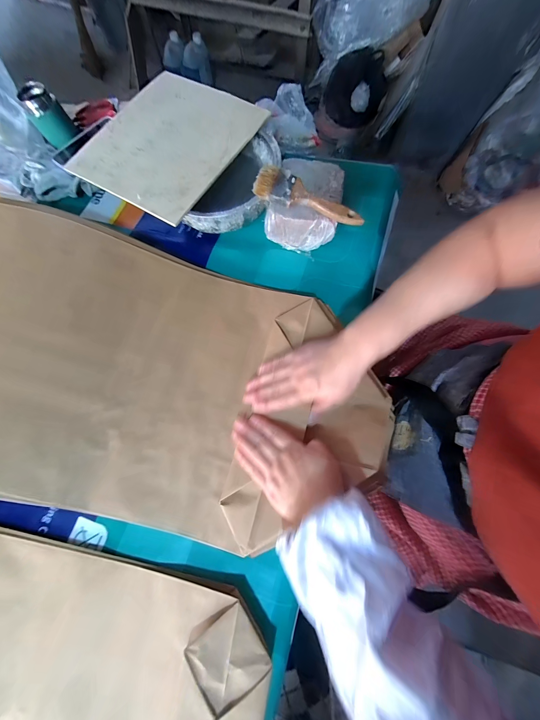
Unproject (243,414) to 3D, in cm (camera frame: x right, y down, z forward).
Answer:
(-3.7, 7.6, 33.6)

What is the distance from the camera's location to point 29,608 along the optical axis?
305 mm

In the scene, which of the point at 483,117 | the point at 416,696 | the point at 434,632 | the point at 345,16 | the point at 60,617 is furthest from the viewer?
the point at 345,16

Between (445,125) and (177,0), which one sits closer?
(445,125)

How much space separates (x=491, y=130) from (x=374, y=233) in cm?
118.3

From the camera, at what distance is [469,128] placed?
1038 millimetres

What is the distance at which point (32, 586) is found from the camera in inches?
12.27

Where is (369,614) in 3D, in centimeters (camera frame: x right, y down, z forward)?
(7.8, 20.0, 19.1)

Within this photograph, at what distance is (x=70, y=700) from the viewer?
0.914 ft

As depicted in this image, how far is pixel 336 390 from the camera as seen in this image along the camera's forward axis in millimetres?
307

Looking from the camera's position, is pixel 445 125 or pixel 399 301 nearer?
pixel 399 301

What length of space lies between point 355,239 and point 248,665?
615mm

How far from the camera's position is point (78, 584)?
12.11 inches

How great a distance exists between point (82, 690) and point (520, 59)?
1.85 metres

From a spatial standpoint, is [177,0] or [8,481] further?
[177,0]

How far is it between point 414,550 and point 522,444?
0.27m

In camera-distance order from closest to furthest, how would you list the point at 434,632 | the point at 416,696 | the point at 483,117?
the point at 416,696 < the point at 434,632 < the point at 483,117

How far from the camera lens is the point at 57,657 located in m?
0.29

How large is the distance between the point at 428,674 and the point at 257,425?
24.6 centimetres

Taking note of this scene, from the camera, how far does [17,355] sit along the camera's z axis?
0.32 meters

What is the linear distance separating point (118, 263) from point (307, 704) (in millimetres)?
765

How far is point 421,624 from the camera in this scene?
8.31 inches

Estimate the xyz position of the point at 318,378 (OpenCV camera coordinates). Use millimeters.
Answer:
(61, 23, 311)
